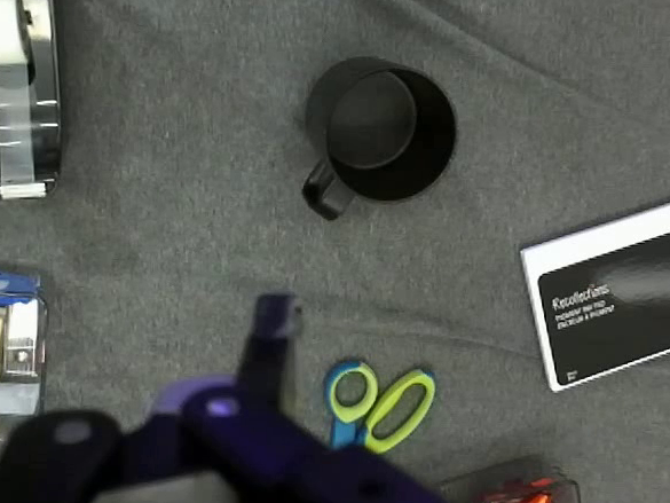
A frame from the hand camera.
[request] What's the range from the camera to the spot at (391, 484)?
[reply] 3.6 inches
[request] Could you estimate how far the spot at (450, 445) is from the camera?
[reply] 27.2 inches
[request] camera to the spot at (415, 300) distance pls
[reply] 25.4 inches
[request] The spot at (472, 197) is how far from the camera?
[reply] 24.7 inches
[request] Estimate the distance from the camera to the spot at (64, 385).
[reply] 24.5 inches
[request] Along the viewing direction, how far away is the spot at (302, 219)?
[reply] 24.1 inches
[request] What's the distance to the spot at (442, 227) from the camera position?
[reply] 24.8 inches
